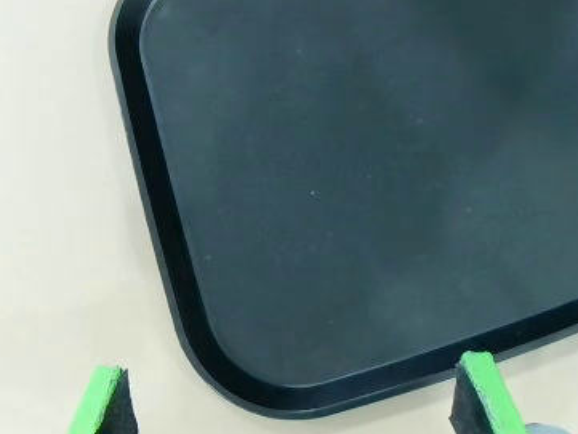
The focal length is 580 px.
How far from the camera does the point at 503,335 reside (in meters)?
0.26

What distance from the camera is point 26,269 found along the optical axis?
0.30m

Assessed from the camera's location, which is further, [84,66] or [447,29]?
[84,66]

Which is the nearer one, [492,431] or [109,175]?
[492,431]

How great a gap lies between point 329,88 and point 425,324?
0.13 metres

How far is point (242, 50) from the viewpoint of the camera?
301 millimetres

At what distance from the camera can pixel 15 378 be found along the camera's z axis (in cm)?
29.6

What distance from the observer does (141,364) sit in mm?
289

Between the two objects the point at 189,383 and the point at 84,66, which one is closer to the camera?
the point at 189,383

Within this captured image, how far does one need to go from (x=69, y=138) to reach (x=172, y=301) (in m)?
0.12

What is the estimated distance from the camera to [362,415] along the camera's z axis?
27.3 centimetres

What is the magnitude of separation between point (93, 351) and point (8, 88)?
0.546 feet

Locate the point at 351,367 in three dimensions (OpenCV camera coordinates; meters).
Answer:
(0.030, 0.073, 0.273)

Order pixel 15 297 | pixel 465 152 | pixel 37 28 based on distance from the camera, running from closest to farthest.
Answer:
pixel 465 152 → pixel 15 297 → pixel 37 28

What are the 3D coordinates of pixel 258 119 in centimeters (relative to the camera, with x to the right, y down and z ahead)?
(-1.6, -5.0, 29.5)

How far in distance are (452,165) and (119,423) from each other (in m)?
0.21

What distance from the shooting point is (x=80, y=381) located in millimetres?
292

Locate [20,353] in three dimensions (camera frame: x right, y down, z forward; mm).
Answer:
(-152, 77, 298)

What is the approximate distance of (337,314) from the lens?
0.910 ft

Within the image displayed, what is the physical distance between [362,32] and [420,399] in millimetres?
191

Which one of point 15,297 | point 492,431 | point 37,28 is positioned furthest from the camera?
point 37,28

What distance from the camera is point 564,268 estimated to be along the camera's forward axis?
10.52 inches

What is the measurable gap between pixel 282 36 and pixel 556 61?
14.9cm
